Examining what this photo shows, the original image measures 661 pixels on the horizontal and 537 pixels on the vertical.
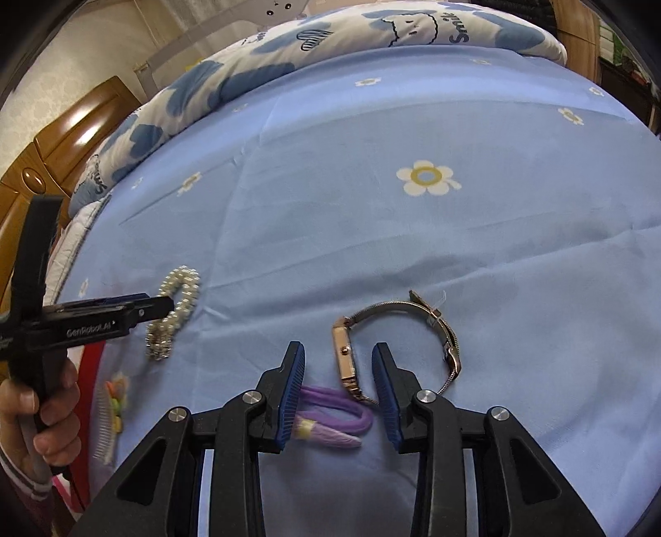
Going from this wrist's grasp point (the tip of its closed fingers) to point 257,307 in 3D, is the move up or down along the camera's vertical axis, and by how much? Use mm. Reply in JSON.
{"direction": "up", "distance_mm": 21}

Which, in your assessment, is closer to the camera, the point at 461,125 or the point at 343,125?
the point at 461,125

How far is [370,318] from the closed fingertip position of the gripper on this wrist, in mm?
27

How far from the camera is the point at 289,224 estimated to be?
0.197 m

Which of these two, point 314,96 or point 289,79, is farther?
point 289,79

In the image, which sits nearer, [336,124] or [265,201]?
[265,201]

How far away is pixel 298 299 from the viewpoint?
159mm

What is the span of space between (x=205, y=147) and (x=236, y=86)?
12.22 inches

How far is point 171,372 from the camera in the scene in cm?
15.9

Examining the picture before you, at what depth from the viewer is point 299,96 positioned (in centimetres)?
38.6

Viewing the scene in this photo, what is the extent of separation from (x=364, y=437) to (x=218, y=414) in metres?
0.069

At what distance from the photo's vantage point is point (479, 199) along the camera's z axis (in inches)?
6.24

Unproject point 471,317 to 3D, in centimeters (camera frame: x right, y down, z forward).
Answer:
(7.2, 1.8, 12.1)

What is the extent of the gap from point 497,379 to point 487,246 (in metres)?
0.082

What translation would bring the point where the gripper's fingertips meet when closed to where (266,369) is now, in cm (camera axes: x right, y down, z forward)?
(-4.2, 1.4, 1.2)

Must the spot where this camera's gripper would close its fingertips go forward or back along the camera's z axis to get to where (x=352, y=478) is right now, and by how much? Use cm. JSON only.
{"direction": "back", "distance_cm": 3.4}

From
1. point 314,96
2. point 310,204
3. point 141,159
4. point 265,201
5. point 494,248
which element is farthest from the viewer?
point 141,159

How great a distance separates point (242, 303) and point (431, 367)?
0.423ft

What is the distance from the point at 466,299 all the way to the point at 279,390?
105 millimetres

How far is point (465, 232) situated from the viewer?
14.8cm

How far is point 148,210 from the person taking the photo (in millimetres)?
338

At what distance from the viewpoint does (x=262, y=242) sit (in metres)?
0.195

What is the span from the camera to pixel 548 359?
0.307 ft

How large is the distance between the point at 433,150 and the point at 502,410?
0.705 ft

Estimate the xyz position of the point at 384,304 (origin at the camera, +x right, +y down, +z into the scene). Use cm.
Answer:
(2.6, 1.1, 13.4)

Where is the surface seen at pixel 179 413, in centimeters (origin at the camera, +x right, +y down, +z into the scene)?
(-5.2, 4.3, 6.4)

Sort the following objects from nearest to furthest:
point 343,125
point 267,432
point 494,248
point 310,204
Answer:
point 267,432 → point 494,248 → point 310,204 → point 343,125
